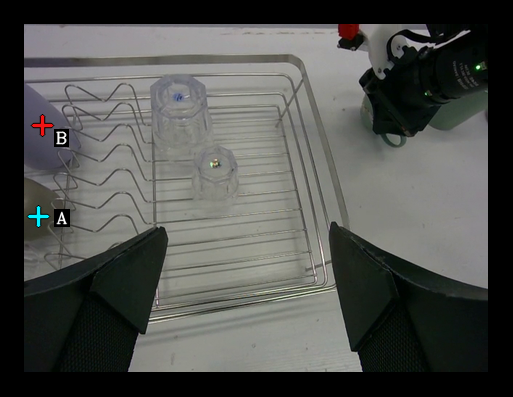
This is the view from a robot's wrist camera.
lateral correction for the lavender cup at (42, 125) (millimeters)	left 235
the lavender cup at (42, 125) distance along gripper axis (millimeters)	192
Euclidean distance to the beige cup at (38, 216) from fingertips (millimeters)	280
